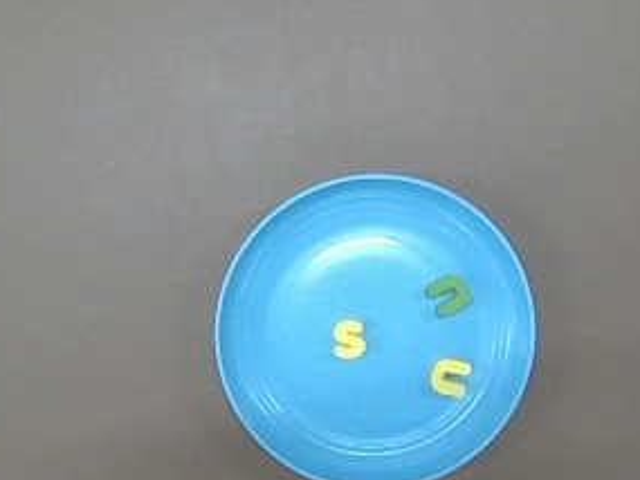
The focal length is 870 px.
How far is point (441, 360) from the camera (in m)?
0.55
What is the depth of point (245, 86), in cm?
54.5
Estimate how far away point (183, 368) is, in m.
0.56
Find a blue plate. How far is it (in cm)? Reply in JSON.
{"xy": [376, 333], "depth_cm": 55.3}
